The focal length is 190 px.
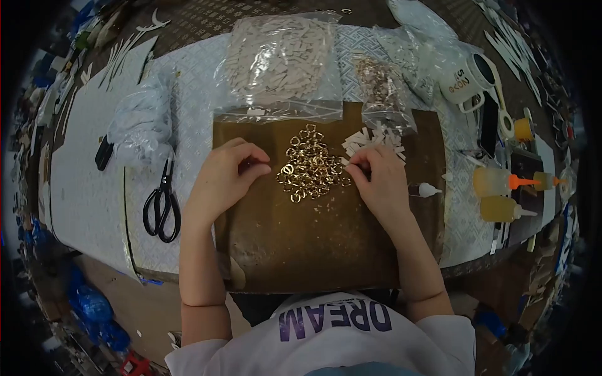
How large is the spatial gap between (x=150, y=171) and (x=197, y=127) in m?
0.145

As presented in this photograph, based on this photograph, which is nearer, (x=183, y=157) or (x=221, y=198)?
(x=221, y=198)

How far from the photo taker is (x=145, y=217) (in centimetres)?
31.9

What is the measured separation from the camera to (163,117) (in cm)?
28.8

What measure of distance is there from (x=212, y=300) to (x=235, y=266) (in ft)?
0.255

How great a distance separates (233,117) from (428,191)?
34.8cm

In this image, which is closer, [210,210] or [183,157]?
[210,210]

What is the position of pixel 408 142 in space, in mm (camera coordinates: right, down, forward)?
(212, -98, 313)

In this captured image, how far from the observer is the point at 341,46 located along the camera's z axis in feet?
1.026

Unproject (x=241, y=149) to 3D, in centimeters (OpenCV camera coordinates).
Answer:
(-7.3, -6.0, 24.4)

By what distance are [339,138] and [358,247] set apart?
191 millimetres

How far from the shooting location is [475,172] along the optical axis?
12.74 inches

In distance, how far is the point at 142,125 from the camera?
9.90 inches

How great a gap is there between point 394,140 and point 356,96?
10.9 cm

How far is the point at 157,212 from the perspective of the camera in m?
0.321

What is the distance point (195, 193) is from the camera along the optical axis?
8.83 inches

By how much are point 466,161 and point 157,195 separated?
690 millimetres

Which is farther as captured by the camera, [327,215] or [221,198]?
[327,215]

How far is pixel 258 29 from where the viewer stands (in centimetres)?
29.1

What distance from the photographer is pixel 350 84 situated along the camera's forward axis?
0.315 metres

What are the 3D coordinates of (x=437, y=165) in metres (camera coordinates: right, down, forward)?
(0.288, -0.058, 0.315)
